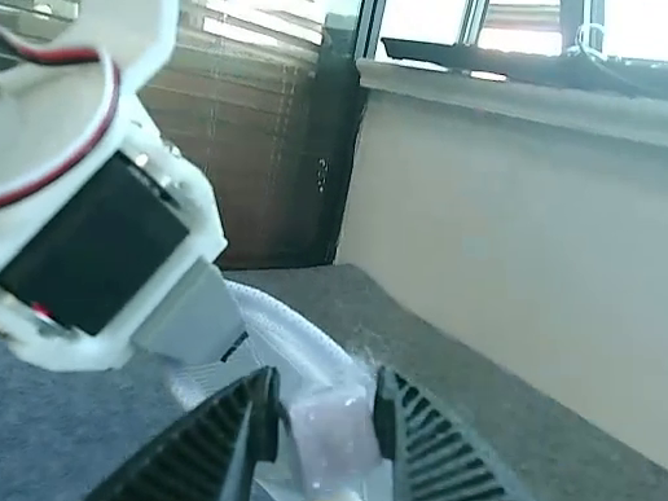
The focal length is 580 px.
Prompt: Does point (462, 161) or point (61, 260) sit farther from the camera?
Response: point (462, 161)

Prompt: Say the depth of the pale block at (332, 439). (Unit: cm) Just the number.
Response: 11.6

Prompt: Looking at this photo, what's the depth of point (334, 205), in cm? Just the number.
Response: 77.8

